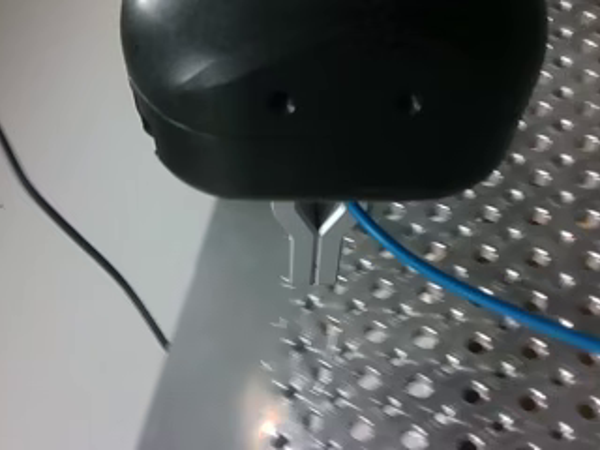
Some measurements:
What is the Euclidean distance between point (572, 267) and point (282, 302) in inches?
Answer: 4.8 inches
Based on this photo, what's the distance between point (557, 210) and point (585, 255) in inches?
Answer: 0.9 inches
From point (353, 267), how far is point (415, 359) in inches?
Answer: 2.0 inches
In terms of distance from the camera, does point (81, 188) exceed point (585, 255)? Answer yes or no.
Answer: Yes
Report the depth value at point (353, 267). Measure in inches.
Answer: 10.2 inches
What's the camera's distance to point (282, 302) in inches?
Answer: 10.1 inches
